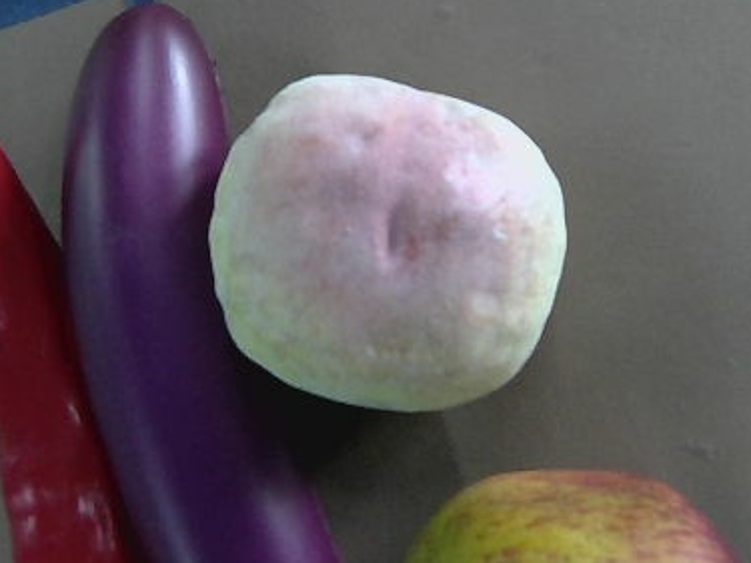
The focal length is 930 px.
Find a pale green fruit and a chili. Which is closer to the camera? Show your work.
Pale green fruit: pixel (387, 241), depth ≈ 18.1 cm
Chili: pixel (17, 351), depth ≈ 23.1 cm
Compare the depths: 18.1 < 23.1
Closer: pale green fruit
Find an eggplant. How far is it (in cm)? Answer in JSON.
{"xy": [165, 331], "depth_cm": 21.3}
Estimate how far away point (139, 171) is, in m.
0.22
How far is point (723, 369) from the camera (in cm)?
22.8
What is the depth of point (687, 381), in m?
0.23
